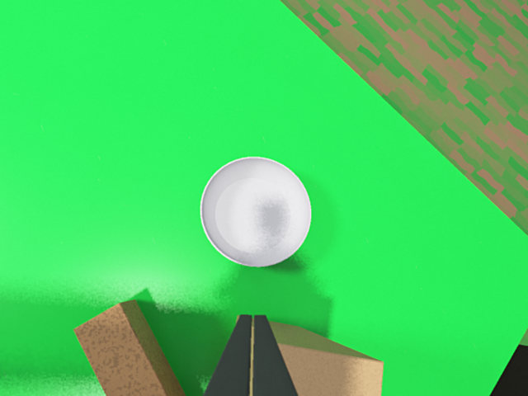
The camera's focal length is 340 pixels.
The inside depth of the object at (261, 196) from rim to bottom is 26 millimeters.
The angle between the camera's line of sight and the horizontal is 72 degrees.
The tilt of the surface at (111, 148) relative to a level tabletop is 0 degrees.
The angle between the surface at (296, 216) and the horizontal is 46 degrees.
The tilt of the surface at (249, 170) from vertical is 41 degrees.
